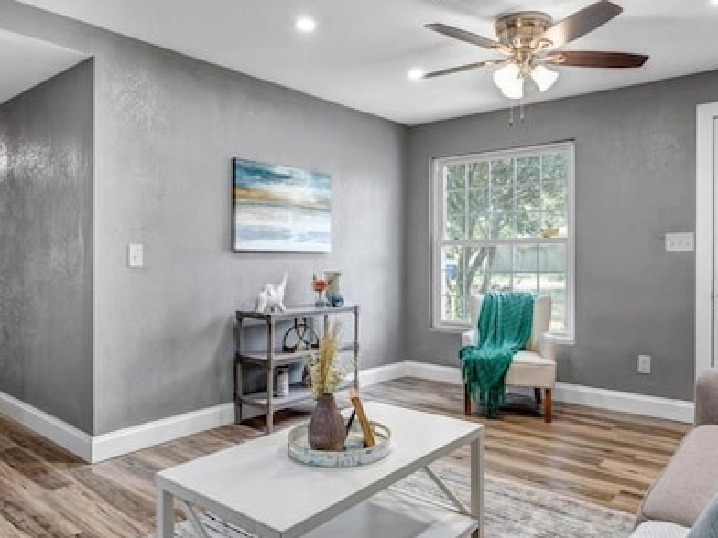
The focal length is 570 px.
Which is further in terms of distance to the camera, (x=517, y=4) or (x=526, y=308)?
(x=526, y=308)

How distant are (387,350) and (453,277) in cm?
91

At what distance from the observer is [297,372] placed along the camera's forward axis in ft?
14.3

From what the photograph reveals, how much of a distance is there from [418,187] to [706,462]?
3913 mm

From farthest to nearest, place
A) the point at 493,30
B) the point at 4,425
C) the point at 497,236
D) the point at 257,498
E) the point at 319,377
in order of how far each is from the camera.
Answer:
the point at 497,236
the point at 4,425
the point at 493,30
the point at 319,377
the point at 257,498

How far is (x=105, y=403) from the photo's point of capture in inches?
128

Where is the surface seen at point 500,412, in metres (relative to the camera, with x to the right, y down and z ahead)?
(1.03, 1.04, 4.11)

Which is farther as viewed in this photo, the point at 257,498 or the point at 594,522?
the point at 594,522

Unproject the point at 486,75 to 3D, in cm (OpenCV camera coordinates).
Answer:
(88, -133, 388)

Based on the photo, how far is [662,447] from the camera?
11.0 feet

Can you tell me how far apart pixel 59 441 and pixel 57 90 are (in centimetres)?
211

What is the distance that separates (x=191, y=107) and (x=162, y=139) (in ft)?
1.03

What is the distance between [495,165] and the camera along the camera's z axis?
4.94 metres

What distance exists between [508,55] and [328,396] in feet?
7.60

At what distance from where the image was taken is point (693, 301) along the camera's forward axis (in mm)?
3859

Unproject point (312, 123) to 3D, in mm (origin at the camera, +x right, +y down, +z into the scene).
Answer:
(-362, -1144, 4475)

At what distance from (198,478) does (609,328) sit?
3464mm

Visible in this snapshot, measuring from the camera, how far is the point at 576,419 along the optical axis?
3.95m

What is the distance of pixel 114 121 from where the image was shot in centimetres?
326

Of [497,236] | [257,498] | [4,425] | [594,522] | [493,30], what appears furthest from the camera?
[497,236]

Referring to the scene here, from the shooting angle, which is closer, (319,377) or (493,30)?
(319,377)

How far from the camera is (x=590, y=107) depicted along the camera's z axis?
4296 millimetres

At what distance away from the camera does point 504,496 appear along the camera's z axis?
105 inches
